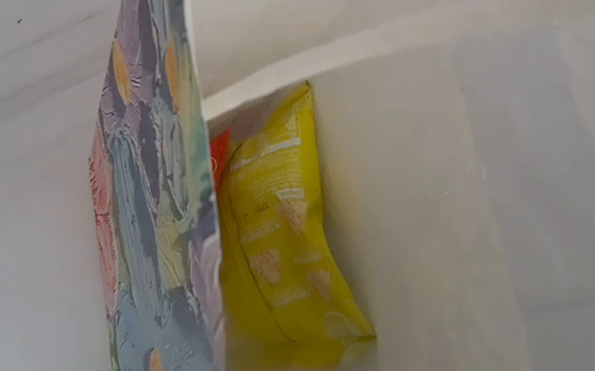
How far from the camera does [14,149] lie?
0.325 meters

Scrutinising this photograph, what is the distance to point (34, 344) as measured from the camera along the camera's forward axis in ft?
0.974

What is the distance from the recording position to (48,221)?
31.9 centimetres

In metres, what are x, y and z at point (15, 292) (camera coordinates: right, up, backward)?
(-0.177, -0.062, -0.301)

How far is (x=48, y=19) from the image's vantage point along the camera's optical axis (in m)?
0.360

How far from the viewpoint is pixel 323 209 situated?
273mm

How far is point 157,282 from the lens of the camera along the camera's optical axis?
0.126 metres

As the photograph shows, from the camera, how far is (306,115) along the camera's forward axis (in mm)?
270

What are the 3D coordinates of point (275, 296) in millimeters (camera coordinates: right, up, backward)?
(-14, -54, -272)

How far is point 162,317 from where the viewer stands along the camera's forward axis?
121 mm

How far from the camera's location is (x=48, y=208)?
322mm
